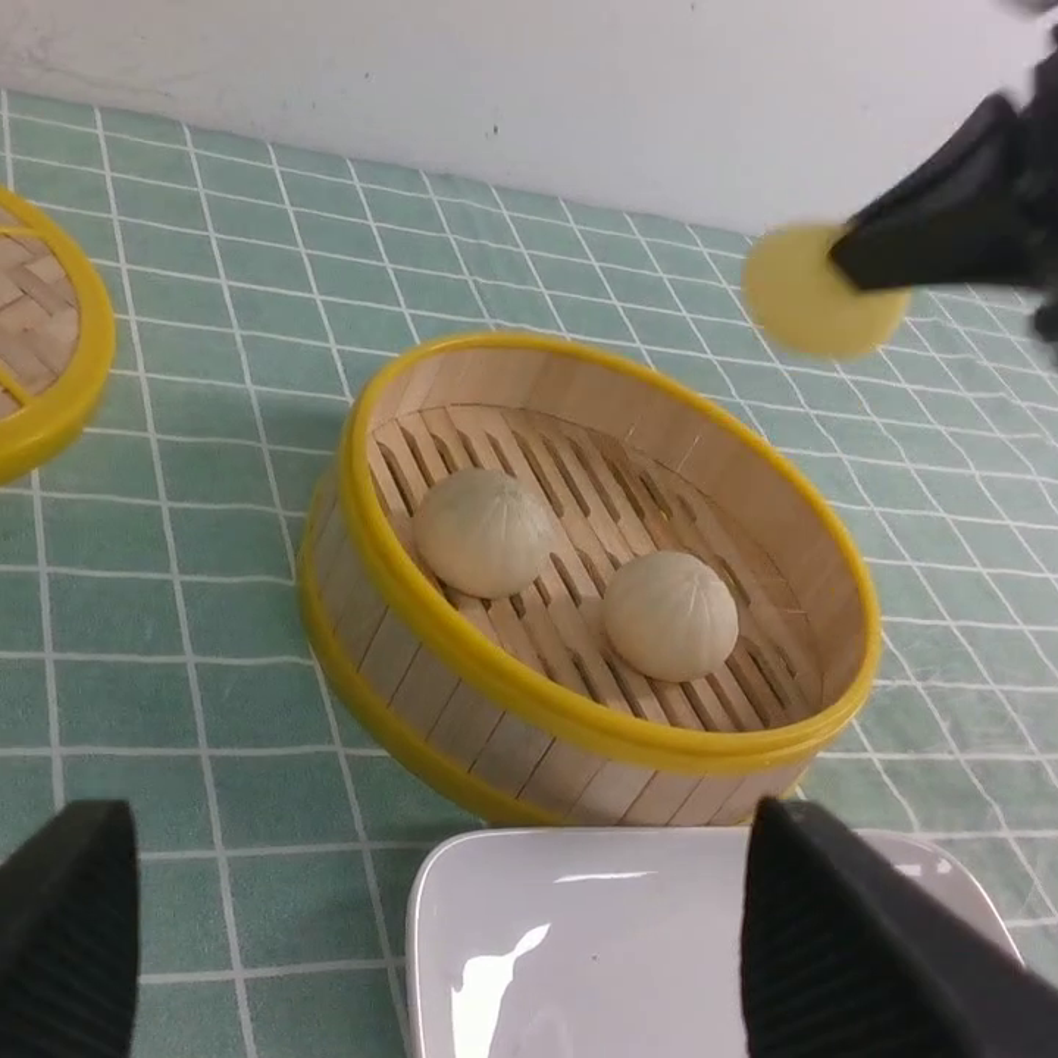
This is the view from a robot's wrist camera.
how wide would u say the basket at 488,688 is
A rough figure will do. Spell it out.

nineteen centimetres

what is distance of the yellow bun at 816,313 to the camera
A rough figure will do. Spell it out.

forty-seven centimetres

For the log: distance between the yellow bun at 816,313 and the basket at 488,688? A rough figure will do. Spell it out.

eighteen centimetres

